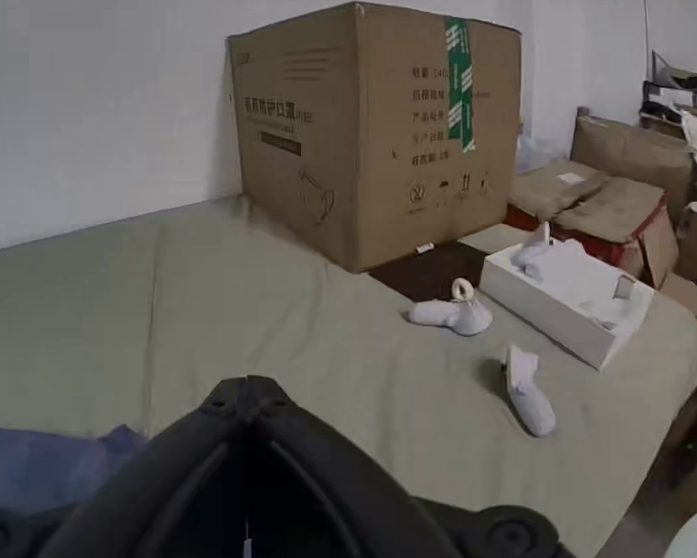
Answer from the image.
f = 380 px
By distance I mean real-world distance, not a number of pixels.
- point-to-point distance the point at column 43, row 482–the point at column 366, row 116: 0.69m
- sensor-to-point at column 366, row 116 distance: 0.60m
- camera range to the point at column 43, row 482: 0.29m
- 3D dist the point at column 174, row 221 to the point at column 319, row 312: 0.55m
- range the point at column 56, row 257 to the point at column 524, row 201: 1.22m
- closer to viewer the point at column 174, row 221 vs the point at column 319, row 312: the point at column 319, row 312
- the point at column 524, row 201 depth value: 0.99m
